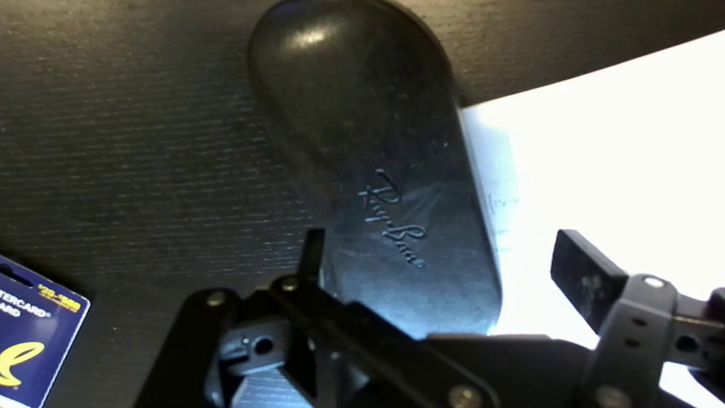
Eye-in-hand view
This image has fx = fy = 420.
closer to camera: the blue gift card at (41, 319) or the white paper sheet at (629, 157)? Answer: the white paper sheet
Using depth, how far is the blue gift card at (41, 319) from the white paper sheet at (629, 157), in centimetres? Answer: 32.1 centimeters
